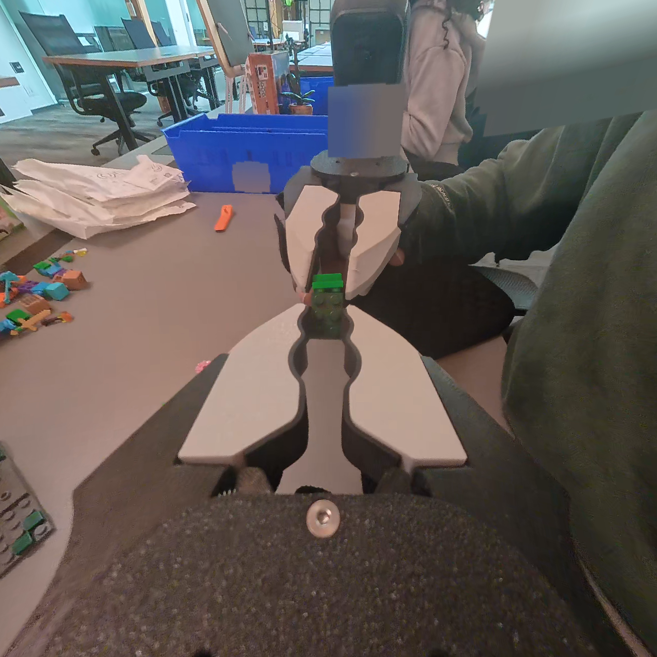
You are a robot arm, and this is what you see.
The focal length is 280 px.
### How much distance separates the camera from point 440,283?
32 cm.

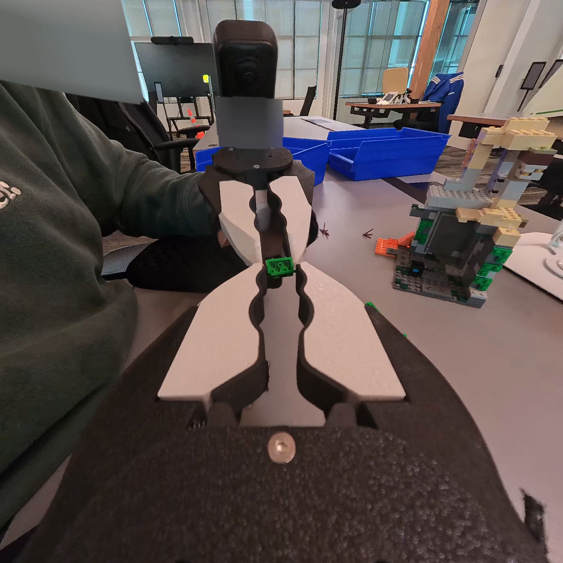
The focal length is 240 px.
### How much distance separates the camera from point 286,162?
21 cm.

